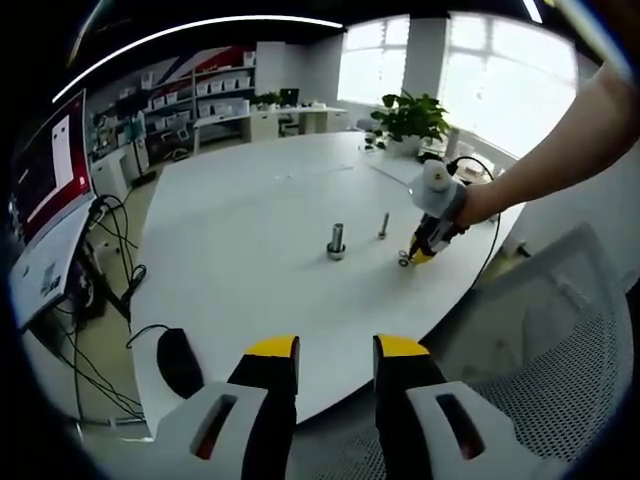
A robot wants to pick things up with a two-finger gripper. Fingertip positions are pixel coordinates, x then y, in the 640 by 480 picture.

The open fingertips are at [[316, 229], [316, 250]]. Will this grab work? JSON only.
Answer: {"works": false, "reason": "misses"}

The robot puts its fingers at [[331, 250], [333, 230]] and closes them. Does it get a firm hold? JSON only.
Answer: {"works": true}

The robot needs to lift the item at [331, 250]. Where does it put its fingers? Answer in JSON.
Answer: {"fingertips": [[323, 245], [350, 235]]}

